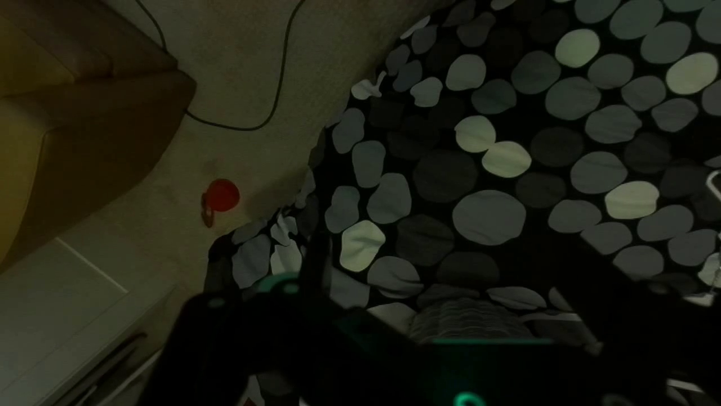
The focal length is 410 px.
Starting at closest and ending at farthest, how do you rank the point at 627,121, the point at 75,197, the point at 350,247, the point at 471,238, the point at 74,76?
the point at 627,121, the point at 471,238, the point at 350,247, the point at 74,76, the point at 75,197

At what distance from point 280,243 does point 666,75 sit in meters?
0.624

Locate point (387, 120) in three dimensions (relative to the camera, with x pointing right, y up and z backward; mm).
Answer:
(36, 126, -621)

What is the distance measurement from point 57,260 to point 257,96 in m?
1.054

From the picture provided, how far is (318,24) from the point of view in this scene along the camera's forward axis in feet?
3.896

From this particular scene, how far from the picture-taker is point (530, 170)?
0.494 meters

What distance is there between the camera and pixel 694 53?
410mm

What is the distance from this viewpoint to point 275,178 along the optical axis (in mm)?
1451

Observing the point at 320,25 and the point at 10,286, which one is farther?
the point at 10,286

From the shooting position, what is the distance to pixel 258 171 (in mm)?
1454

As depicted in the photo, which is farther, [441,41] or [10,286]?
[10,286]

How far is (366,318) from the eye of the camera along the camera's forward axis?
97mm

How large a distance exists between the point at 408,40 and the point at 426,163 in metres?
0.195

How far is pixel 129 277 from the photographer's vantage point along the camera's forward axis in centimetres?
169.9

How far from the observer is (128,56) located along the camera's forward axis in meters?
1.136

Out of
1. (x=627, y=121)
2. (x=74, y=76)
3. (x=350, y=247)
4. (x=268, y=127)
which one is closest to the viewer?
(x=627, y=121)

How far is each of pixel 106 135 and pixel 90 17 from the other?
14.61 inches

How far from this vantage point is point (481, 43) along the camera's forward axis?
1.702ft

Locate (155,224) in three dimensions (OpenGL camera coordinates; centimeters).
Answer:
(-83.9, -8.1, -165.9)

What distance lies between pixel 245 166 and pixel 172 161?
291 millimetres

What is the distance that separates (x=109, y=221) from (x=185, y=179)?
0.436 meters

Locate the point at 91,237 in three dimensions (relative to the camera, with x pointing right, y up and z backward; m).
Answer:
(-1.131, -0.135, -1.715)

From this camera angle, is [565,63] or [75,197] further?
[75,197]
